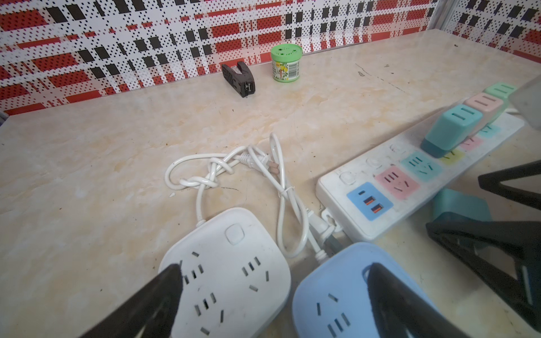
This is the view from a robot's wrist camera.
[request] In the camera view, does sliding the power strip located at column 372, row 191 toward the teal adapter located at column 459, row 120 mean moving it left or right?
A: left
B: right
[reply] B
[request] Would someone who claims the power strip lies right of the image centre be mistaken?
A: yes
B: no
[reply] B
